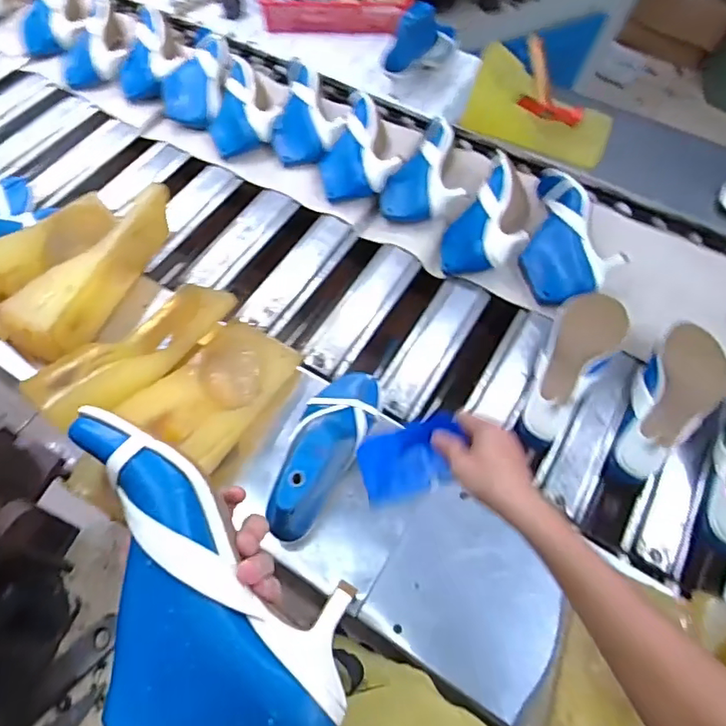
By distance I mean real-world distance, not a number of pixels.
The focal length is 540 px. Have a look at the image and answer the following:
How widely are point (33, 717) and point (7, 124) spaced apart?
103.1 centimetres

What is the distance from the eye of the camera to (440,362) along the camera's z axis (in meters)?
0.887

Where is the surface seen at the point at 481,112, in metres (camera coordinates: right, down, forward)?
(0.238, -0.520, 1.112)

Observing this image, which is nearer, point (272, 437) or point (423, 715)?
point (423, 715)

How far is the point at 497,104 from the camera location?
3.561 ft

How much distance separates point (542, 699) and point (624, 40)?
2.401 metres

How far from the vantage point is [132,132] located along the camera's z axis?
41.08 inches

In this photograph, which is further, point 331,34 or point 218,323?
point 331,34

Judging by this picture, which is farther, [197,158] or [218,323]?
[197,158]

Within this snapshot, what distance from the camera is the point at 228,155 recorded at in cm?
99.2

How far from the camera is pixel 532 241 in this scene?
3.149 feet

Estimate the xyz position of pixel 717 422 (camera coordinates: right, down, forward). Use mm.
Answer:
(501, 80, 844)

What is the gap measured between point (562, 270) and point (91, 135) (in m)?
0.938

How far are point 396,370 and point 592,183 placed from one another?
52.5cm

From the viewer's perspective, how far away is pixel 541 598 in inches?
28.01

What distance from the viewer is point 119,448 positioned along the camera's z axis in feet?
1.109

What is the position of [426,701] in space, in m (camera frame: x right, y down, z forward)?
(0.050, 0.286, 0.487)

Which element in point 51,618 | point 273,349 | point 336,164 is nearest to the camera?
point 51,618

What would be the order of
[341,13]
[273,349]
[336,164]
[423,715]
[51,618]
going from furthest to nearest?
[341,13] → [336,164] → [273,349] → [51,618] → [423,715]

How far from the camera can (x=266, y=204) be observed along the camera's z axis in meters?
0.990

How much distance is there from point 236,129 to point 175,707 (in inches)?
36.50

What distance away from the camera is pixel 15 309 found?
663 mm

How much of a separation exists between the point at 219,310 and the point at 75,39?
78.6cm
